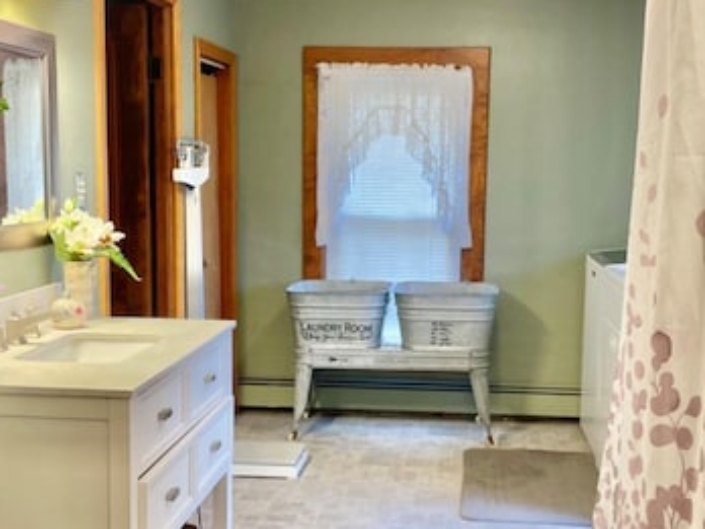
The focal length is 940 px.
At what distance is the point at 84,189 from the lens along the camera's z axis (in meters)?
3.18

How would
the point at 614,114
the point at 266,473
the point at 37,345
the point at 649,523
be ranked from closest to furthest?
the point at 649,523, the point at 37,345, the point at 266,473, the point at 614,114

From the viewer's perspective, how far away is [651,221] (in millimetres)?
1443

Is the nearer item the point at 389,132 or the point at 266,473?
the point at 266,473

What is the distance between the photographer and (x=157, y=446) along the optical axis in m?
2.27

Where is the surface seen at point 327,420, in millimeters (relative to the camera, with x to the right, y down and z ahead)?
(-138, 856, 5131)

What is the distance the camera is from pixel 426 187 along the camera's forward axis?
5158mm

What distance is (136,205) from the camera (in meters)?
4.05

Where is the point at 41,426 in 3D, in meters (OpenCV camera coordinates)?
(-0.70, 0.36, 2.11)

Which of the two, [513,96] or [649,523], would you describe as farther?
[513,96]

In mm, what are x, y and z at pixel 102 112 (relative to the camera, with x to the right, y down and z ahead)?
(-861, -521, 3281)

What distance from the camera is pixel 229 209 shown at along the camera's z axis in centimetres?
517

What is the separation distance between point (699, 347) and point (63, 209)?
7.26 feet

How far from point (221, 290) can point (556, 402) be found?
1.94 m

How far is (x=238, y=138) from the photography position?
5222mm

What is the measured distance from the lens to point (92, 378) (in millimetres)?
2159

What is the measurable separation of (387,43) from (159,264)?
1.87 metres

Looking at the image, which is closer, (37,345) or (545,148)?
(37,345)

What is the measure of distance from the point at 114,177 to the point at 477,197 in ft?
6.52

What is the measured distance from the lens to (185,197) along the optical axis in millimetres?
4116

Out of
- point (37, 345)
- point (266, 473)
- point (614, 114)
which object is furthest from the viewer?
point (614, 114)

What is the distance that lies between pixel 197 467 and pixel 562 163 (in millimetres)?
3101

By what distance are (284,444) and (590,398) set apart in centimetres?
151
